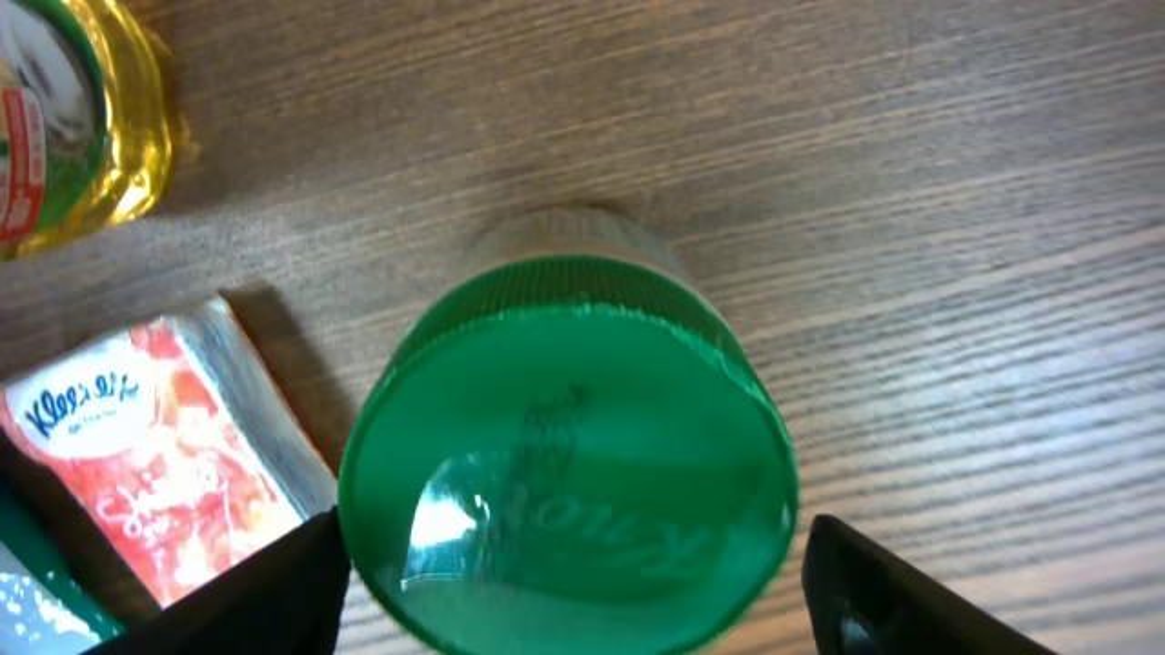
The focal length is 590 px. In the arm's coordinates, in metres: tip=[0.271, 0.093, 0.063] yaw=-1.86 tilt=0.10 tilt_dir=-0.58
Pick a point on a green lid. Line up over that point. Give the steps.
Green lid: pixel (568, 473)
Where the gripper would land: (575, 542)
Offset right in the image ≈ -0.001 m
Offset up in the image ≈ 0.016 m
Image right, in the arm's axes = (cos(yaw), sin(yaw)) = (cos(-1.86), sin(-1.86)) = (-0.285, -0.958)
Image up, in the arm's axes = (-sin(yaw), cos(yaw)) = (0.958, -0.285)
Move = offset right × image right + offset up × image up = -0.001 × (-0.285, -0.958) + 0.016 × (0.958, -0.285) = (0.016, -0.004) m
Goal = tip + move = (0.271, 0.093) + (0.016, -0.004) = (0.287, 0.089) m
Length of the move = √(0.016² + (-0.004)²) = 0.016 m
Lined up already (within 0.02 m)? 0.016 < 0.02, so yes
